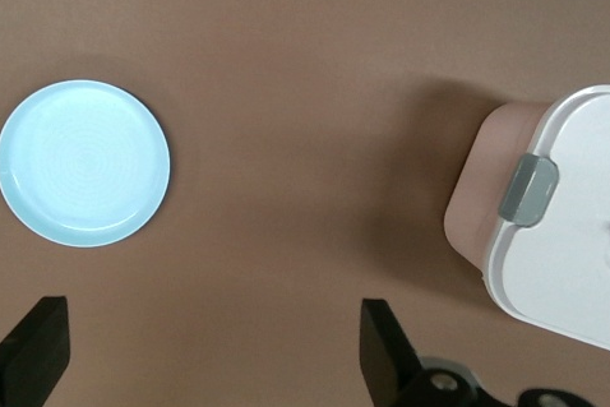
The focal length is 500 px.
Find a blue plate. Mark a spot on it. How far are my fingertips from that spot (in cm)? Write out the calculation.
Where the fingertips would meet: at (214, 326), depth: about 16.4 cm
Blue plate: at (83, 162), depth: about 55.3 cm
Ahead = object depth - fingertip depth = 55.3 - 16.4 = 38.9 cm
Right of the fingertips: about -17.1 cm
Down from the fingertips: about -3.6 cm
Straight-line distance = sqrt(ahead^2 + right^2 + down^2) = sqrt(38.9^2 + (-17.1)^2 + (-3.6)^2) = 42.6 cm
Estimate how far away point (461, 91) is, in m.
0.592
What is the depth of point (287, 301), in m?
0.606
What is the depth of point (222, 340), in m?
0.604
